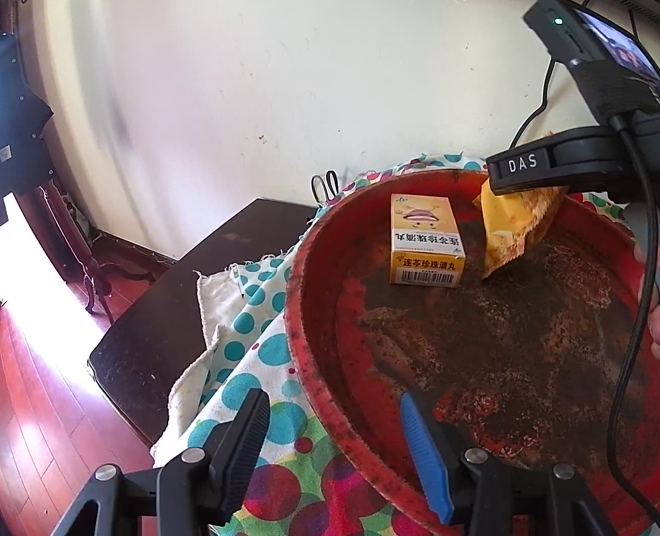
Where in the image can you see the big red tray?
[319, 357]

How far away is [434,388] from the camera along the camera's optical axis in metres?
0.15

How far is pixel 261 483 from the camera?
0.12m

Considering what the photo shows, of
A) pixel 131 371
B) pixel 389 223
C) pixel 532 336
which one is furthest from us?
pixel 131 371

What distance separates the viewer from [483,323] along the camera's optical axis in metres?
0.18

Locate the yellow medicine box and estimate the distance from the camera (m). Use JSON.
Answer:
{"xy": [426, 246], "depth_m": 0.201}

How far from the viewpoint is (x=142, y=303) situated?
45.0 cm

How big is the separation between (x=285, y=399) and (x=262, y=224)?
460 mm

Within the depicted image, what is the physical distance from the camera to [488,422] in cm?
13.4

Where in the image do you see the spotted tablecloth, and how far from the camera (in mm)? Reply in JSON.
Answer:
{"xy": [259, 352], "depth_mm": 183}

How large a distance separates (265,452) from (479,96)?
0.46 meters

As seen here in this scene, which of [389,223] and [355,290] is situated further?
[389,223]

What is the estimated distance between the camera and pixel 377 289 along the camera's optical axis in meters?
0.21

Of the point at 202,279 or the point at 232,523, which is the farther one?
the point at 202,279

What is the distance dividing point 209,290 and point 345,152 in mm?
317

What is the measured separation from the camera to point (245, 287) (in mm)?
446

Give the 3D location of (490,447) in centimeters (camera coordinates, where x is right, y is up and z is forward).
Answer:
(8.2, -8.8, 12.3)

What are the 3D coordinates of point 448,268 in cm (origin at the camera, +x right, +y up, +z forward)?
(7.9, 0.1, 19.9)

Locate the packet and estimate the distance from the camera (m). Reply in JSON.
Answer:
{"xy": [517, 220], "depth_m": 0.177}

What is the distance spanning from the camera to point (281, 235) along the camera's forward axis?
1.785 feet

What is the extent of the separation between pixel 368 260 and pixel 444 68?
1.043 feet
